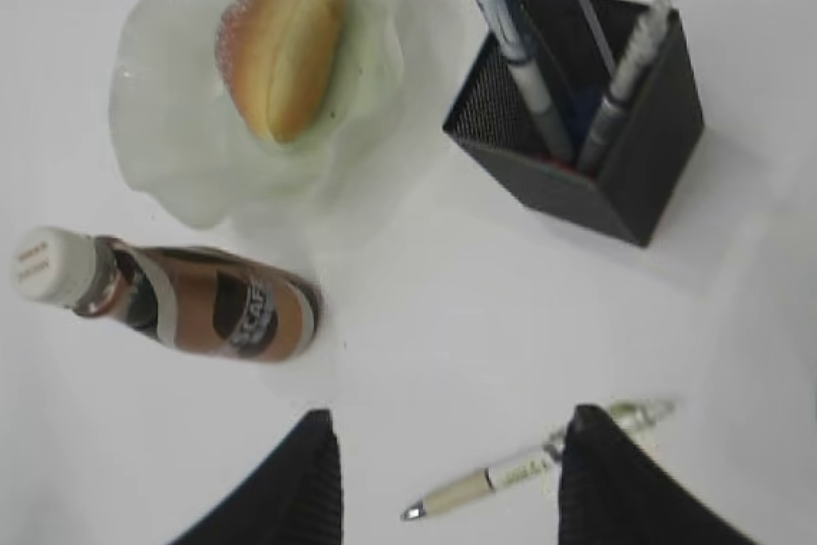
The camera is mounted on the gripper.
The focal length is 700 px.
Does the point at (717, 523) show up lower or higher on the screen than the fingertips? The point at (717, 523) is lower in the frame.
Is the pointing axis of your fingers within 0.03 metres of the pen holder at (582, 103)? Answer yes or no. no
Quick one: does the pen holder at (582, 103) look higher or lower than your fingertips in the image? In the image, the pen holder at (582, 103) appears higher than the fingertips.
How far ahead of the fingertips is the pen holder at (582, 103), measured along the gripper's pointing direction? Something like 270 millimetres.
